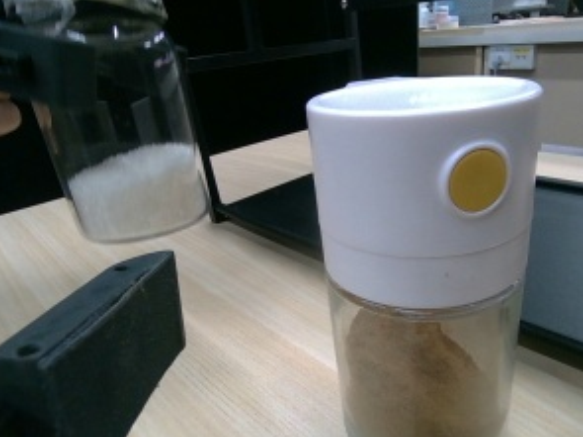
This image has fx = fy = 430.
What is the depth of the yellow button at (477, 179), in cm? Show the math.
True size ≈ 1.5 cm
Edges: (454, 203), (500, 157)
Size in the image = √((500 − 454)² + (203 − 157)²) = 65 px
Distance from the camera = focal length × true size / size in the image = 430 × 1.5 / 65 = 9.9 cm
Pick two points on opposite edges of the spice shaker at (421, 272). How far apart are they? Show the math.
True size ≈ 5.7 cm
Edges: (327, 272), (524, 272)
Size in the image = 524 − 327 = 197 px
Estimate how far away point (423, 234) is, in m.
0.107
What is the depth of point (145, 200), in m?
0.208
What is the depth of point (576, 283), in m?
0.253
